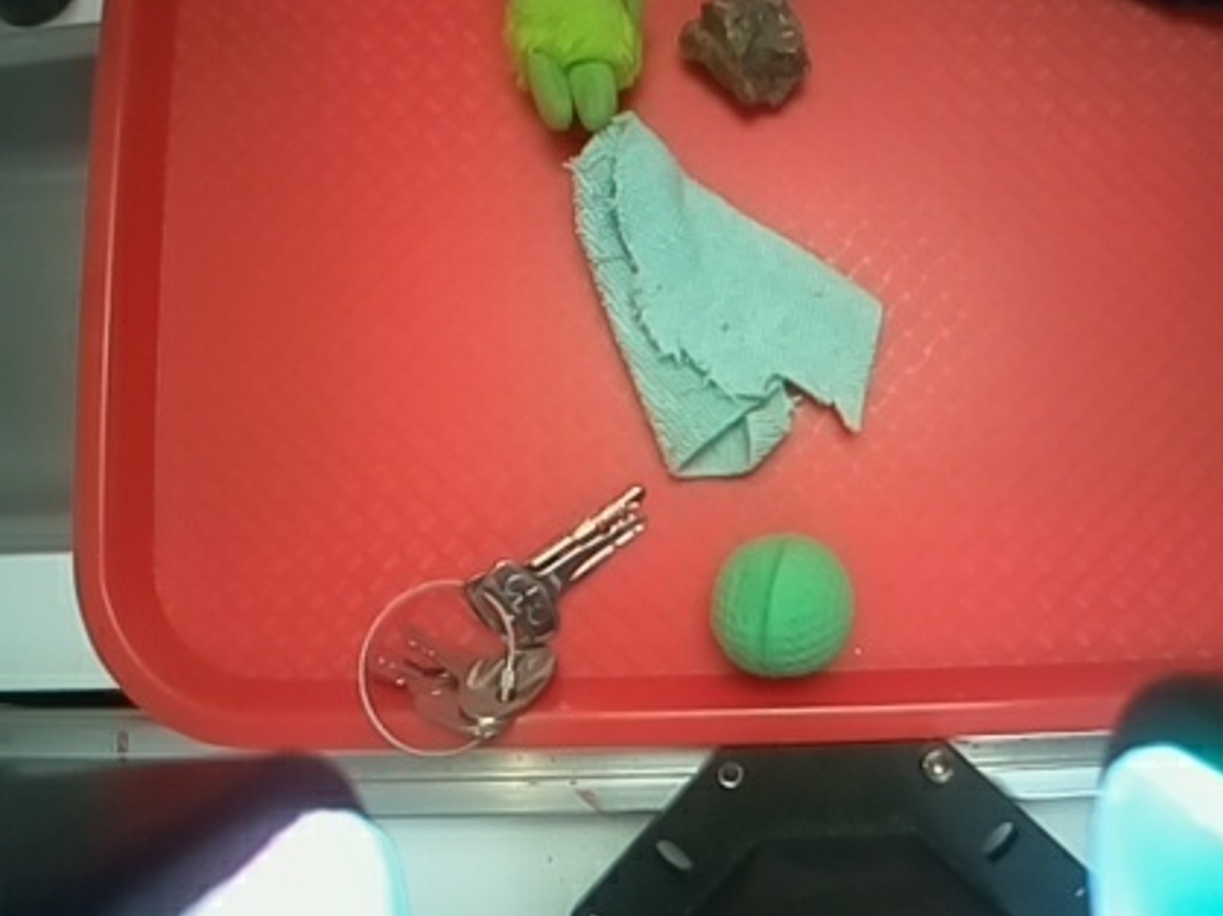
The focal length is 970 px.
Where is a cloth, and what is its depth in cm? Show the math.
Location: (725, 310)
Endpoints: (610, 324), (800, 248)
Span in the image = sqrt((800 - 610)^2 + (324 - 248)^2) = 205 px
Actual span: about 6.0 cm
Distance from the camera = focal length * actual span / span in the image = 970 * 6.0 / 205 = 28.4 cm
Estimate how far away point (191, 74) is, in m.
0.294
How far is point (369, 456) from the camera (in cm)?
28.6
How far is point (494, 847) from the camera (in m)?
0.280
